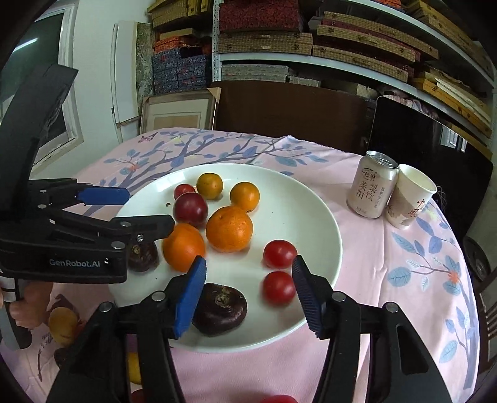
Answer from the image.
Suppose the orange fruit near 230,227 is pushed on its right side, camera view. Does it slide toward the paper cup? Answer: no
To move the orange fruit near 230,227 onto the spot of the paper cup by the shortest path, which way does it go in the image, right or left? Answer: right
